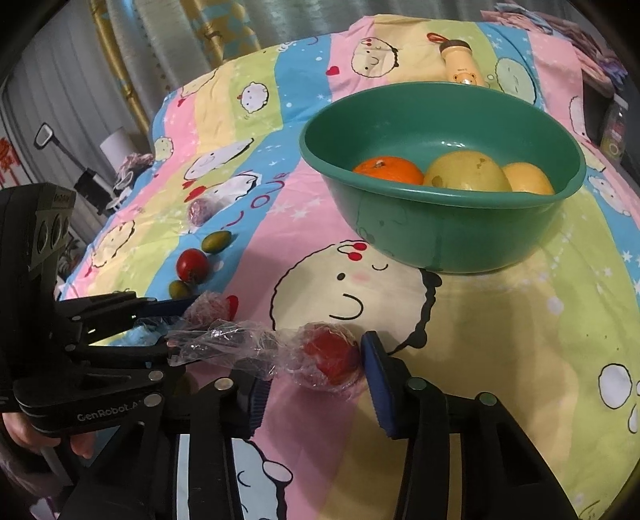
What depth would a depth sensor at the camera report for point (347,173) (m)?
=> 0.104 meters from the camera.
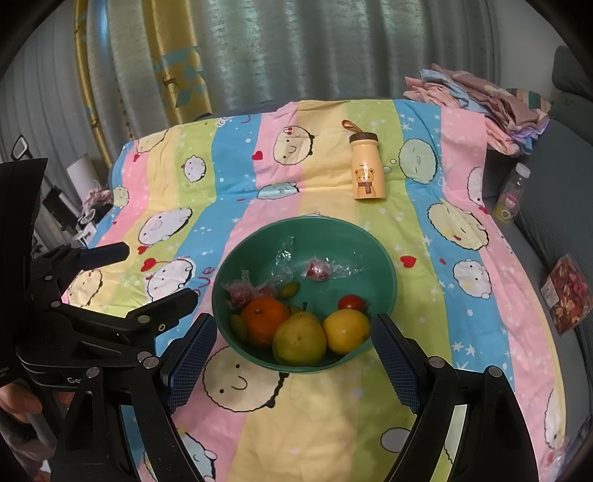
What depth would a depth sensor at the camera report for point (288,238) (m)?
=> 0.328 meters from the camera.
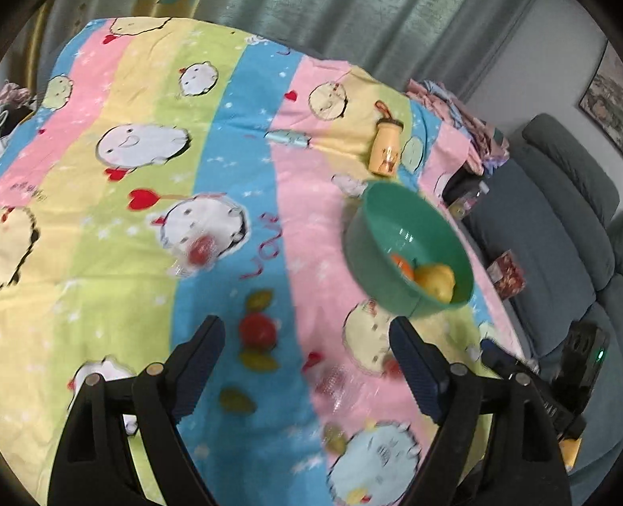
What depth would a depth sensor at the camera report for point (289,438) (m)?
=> 0.157 meters from the camera.
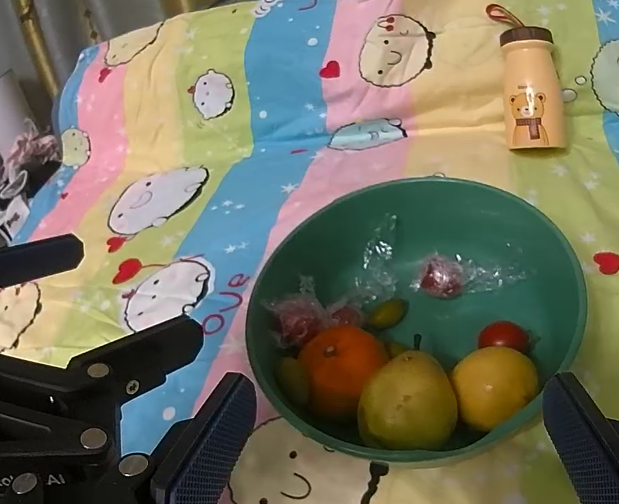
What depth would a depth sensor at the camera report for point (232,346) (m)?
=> 0.353 meters from the camera.
